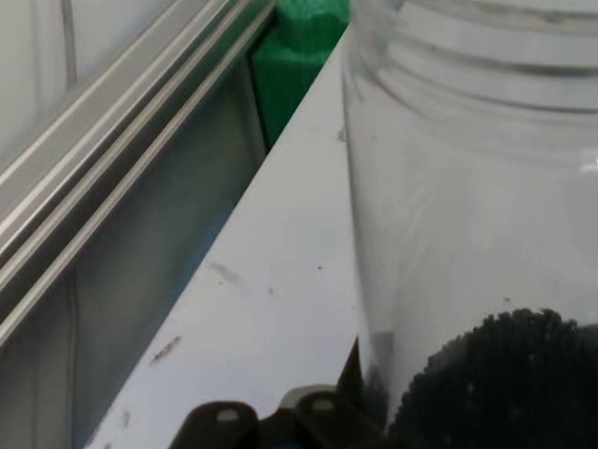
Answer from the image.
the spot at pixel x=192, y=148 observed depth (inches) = 32.2
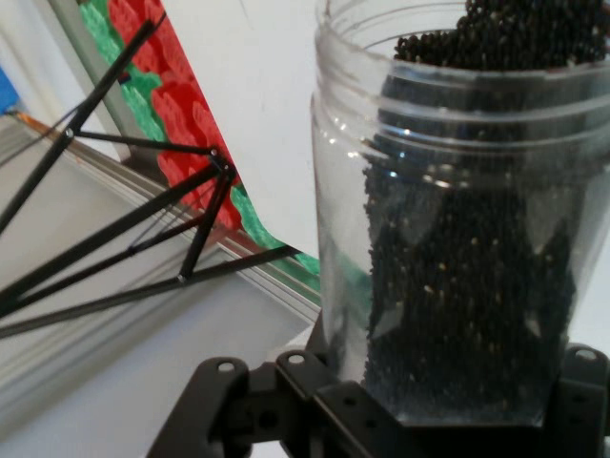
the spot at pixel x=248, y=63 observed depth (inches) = 21.4
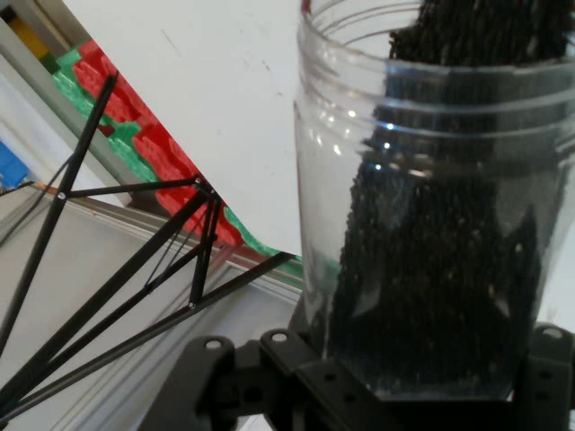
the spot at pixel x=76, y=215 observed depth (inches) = 77.9
